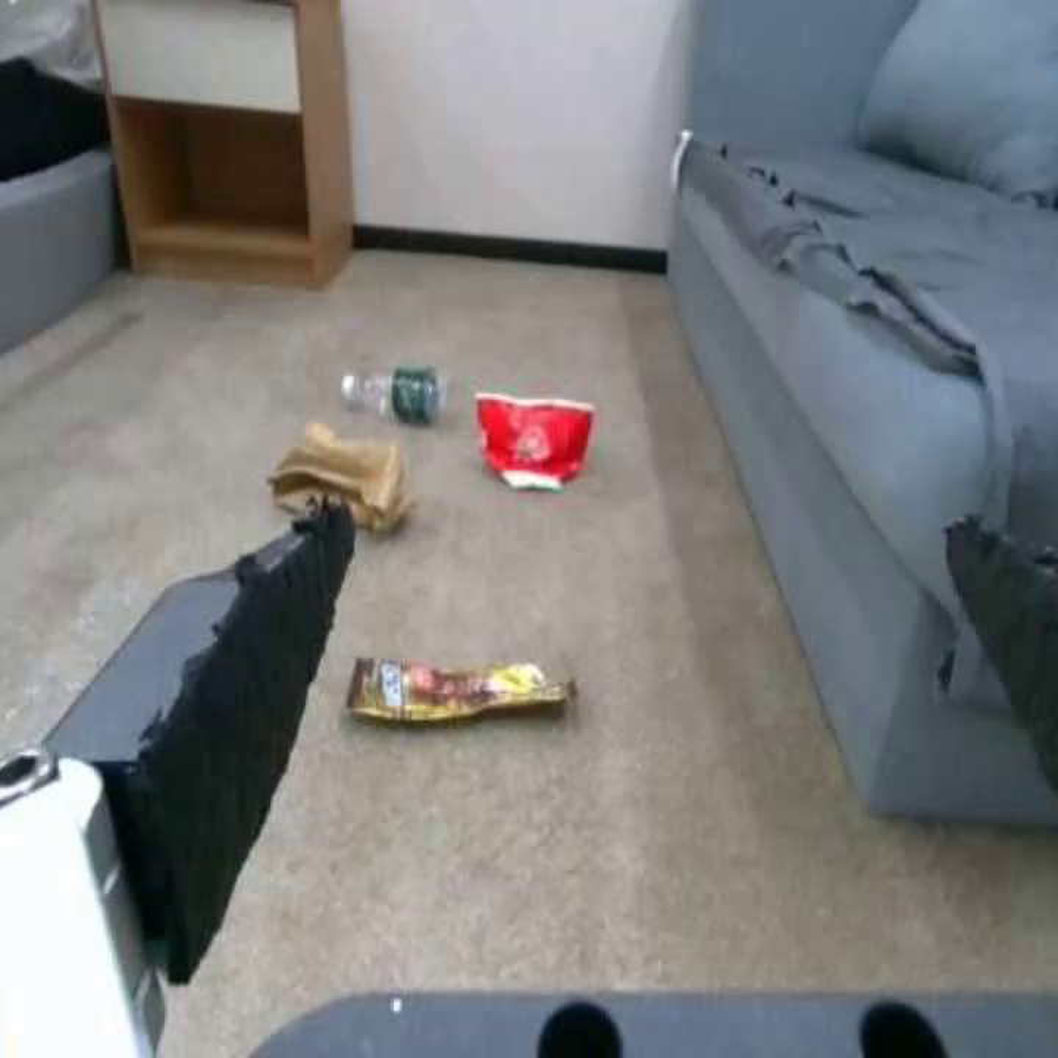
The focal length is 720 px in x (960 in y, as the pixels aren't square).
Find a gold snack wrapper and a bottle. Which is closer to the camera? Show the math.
Gold snack wrapper: at (394, 692), depth ~ 66.3 cm
Bottle: at (409, 394), depth ~ 108.7 cm
Compare the depths: 66.3 < 108.7
Closer: gold snack wrapper
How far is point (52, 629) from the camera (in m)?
0.704
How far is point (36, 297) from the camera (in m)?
1.222
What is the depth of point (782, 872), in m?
0.580
